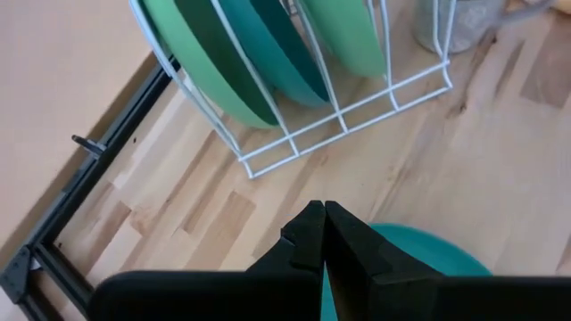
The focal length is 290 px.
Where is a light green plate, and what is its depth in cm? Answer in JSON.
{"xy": [185, 20], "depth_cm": 21.0}
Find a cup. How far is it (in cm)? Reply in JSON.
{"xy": [480, 14], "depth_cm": 32.1}
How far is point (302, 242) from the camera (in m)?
0.071
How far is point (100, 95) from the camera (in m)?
0.556
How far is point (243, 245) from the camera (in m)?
0.376
